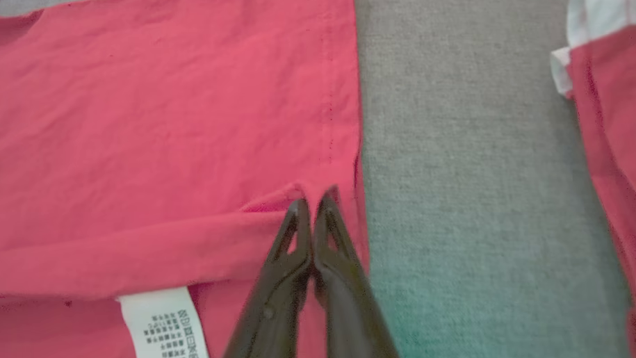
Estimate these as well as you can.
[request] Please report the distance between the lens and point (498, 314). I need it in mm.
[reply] About 128 mm from the camera.
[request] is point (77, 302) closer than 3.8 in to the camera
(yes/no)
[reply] No
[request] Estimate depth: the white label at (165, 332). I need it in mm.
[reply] The white label at (165, 332) sits about 124 mm away.
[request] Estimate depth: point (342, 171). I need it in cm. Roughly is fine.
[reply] Maybe 14 cm.
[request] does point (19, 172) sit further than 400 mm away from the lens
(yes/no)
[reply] No
